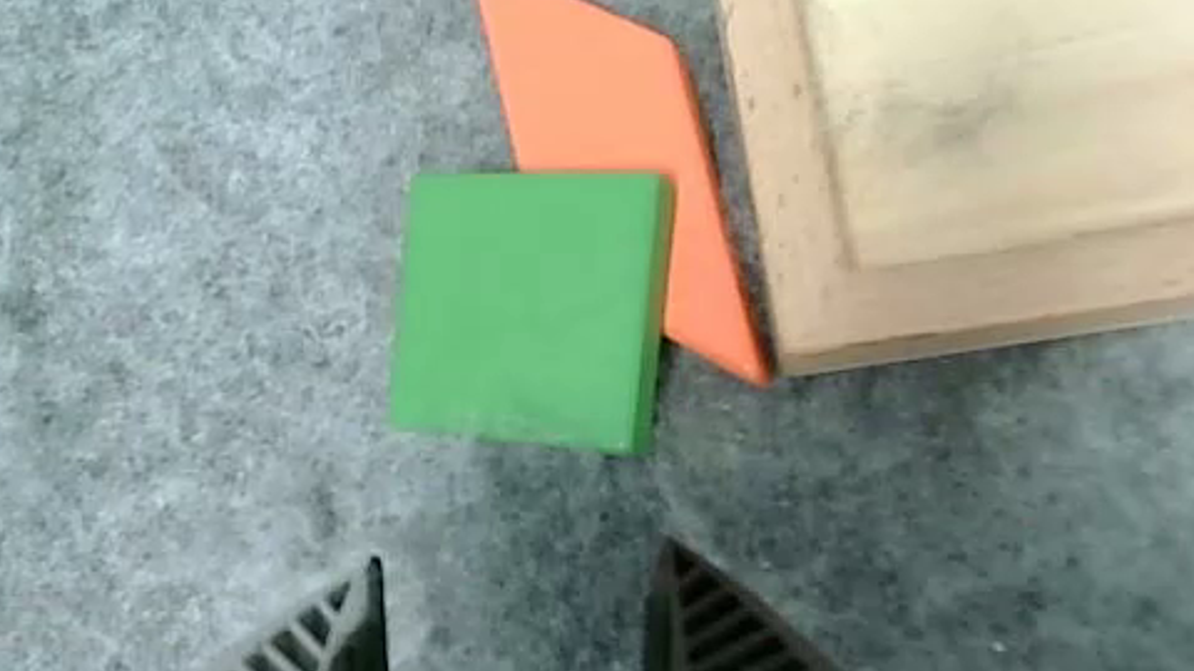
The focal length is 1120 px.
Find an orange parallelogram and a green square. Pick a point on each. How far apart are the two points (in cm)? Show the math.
Orange parallelogram: pixel (595, 90), depth: about 15.4 cm
Green square: pixel (536, 269), depth: about 14.4 cm
Difference across the image: about 2.7 cm
Depth difference = 15.4 - 14.4 = 1.0 cm
Distance = sqrt(difference across the image^2 + depth difference^2) = sqrt(2.7^2 + 1.0^2) = 2.9 cm
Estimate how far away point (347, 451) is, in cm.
15.6
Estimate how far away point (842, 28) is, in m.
0.15
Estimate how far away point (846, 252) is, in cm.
14.2
